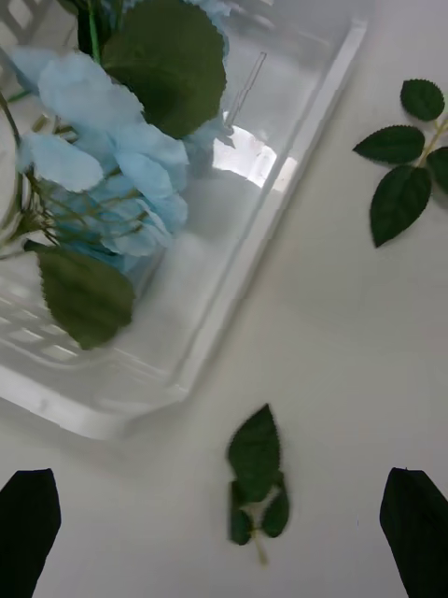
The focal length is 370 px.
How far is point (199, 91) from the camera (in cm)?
22.9
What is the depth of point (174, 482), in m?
0.30
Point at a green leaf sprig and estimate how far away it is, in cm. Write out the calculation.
Position in the image: (259, 492)
Endpoints: (256, 411), (260, 562)
Size in pixels = sqrt((260 - 256)^2 + (562 - 411)^2) = 151 px
Actual size ≈ 12.3 cm
Depth = focal length * actual size / size in pixels = 370 * 12.3 / 151 = 30.1 cm
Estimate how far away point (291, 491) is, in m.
0.30
